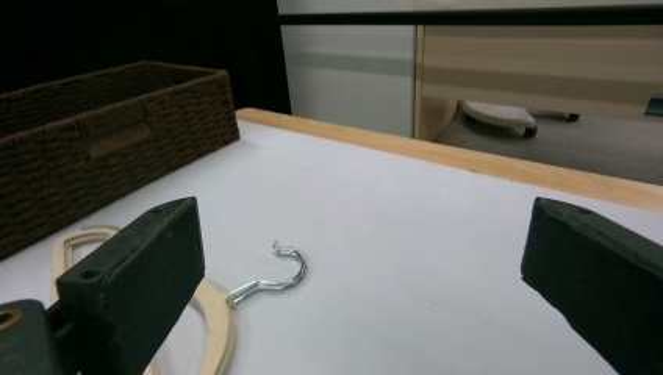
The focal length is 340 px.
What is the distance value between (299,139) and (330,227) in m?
0.242

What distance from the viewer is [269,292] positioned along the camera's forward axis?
307mm

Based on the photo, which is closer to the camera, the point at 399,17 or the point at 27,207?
the point at 27,207

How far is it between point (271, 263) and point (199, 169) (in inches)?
10.03

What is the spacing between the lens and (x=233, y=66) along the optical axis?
141.4 centimetres

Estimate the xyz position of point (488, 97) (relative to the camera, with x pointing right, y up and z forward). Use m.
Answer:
(0.648, 0.368, 1.390)

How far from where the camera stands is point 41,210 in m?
0.397

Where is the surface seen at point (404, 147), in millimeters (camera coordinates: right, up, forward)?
(119, 64, 554)

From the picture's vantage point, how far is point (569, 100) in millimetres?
1222

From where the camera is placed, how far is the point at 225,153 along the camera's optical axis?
22.01 inches

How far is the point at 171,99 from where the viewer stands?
1.586ft

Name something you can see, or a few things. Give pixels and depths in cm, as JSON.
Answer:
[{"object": "hook", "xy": [302, 271], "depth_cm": 32.1}]

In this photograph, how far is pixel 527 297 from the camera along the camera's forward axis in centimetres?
27.4

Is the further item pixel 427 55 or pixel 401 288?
pixel 427 55

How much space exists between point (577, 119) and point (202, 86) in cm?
203.4

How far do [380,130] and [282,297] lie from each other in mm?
1511

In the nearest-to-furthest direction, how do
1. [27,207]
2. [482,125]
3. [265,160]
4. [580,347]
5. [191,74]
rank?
[580,347] < [27,207] < [265,160] < [191,74] < [482,125]

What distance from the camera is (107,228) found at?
404 millimetres
